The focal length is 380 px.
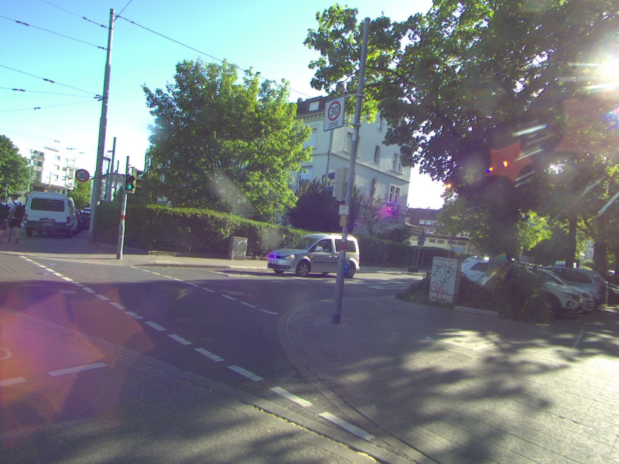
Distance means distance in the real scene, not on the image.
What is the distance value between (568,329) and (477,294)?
7.77ft

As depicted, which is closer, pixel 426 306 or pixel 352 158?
pixel 352 158

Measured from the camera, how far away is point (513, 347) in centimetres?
683

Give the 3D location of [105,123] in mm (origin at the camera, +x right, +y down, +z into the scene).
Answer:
(-9628, -4912, 18337)

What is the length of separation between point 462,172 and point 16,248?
15.3 metres

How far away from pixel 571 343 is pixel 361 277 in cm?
1146

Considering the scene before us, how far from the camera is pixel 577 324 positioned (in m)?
10.9

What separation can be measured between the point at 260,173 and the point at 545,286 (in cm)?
1412

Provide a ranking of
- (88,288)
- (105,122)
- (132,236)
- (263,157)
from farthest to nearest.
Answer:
(263,157) → (105,122) → (132,236) → (88,288)

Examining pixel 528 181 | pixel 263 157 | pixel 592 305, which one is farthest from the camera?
pixel 263 157

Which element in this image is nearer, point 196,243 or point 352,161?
point 352,161

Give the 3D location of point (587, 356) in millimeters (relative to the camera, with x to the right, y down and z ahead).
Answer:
(5064, 2183, 6823)

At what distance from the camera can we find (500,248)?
1081 centimetres

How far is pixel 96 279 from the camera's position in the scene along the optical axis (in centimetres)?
906

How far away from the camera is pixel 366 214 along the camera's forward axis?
3983cm

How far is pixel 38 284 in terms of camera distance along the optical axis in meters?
7.57

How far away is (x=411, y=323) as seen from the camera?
810cm

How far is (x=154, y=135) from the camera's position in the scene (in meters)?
19.7

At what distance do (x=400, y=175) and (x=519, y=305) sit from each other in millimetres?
34682

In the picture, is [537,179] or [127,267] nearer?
[537,179]

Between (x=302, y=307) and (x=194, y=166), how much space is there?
14.1m

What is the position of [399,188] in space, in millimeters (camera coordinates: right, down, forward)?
(10304, -4851, 43770)

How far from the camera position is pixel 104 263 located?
1278cm
